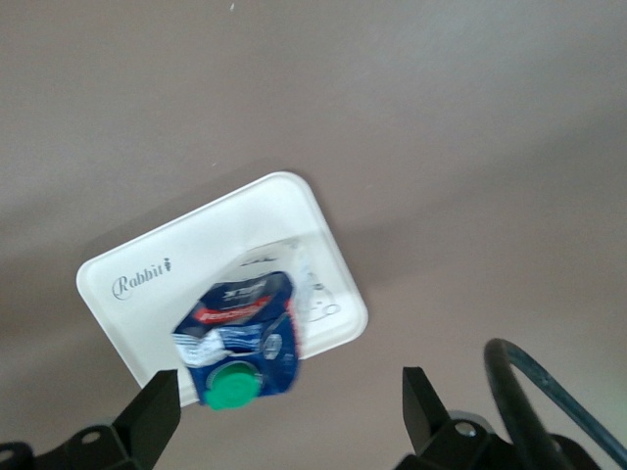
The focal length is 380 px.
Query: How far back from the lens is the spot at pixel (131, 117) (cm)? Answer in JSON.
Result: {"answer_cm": 40.7}
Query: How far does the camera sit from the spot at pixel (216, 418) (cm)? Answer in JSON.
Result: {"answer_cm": 50.4}
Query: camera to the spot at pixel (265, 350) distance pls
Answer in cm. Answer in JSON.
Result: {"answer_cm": 24.8}
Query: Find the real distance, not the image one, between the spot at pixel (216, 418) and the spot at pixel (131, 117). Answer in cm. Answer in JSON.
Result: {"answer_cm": 39.0}
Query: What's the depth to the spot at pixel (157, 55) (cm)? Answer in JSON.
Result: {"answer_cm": 38.9}
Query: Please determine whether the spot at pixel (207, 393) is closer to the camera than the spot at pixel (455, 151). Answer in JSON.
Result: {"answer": true}
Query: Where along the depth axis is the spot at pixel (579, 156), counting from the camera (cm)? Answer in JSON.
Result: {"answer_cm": 40.3}
